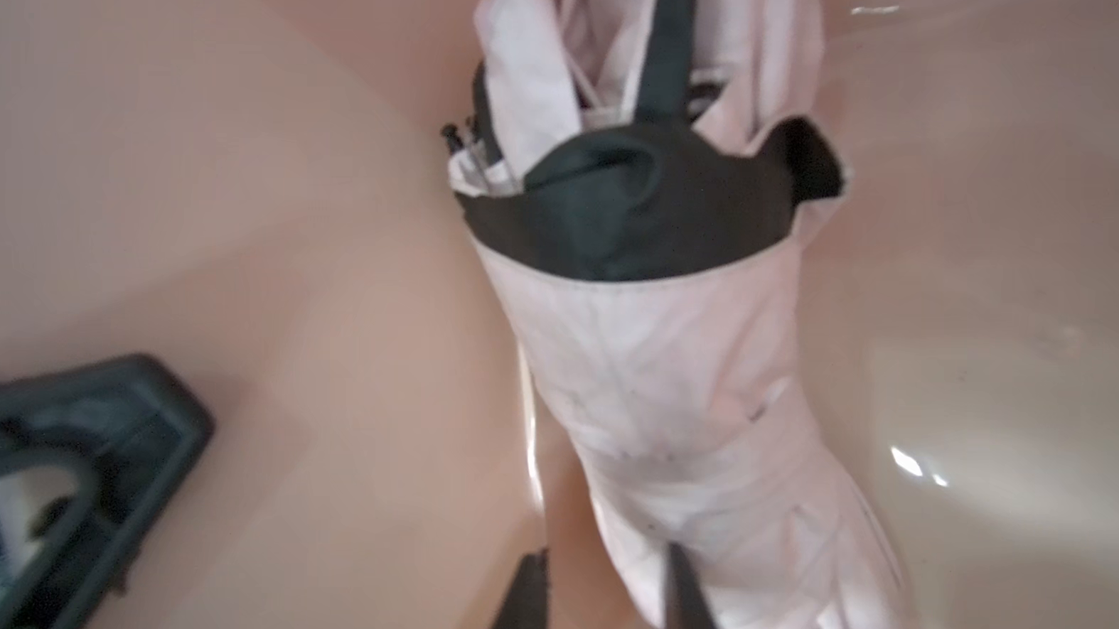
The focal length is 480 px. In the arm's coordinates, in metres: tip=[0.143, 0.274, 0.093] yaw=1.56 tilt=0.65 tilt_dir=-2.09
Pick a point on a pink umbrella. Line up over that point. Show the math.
Pink umbrella: at (674, 399)
Spot straight below the gripper: (622, 560)
Error right in the image: about 0.015 m
Error up in the image: about 0.039 m
Image right, in the arm's axes = (cos(yaw), sin(yaw)) = (cos(1.56), sin(1.56)) = (0.011, 1.000)
Image up, in the arm's axes = (-sin(yaw), cos(yaw)) = (-1.000, 0.011)
Move = error right * image right + error up * image up = 0.015 * (0.011, 1.000) + 0.039 * (-1.000, 0.011) = (-0.039, 0.015) m
New position = tip + move = (0.143, 0.274) + (-0.039, 0.015) = (0.104, 0.289) m
Length of the move = sqrt((-0.039)^2 + 0.015^2) = 0.042 m
Lined up before the move (within 0.02 m)? 0.042 >= 0.02, so no
